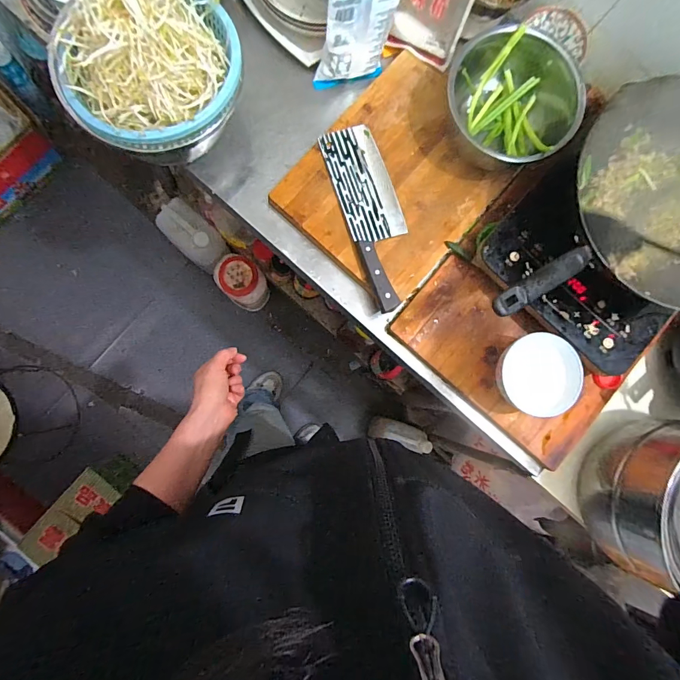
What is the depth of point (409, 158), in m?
0.61
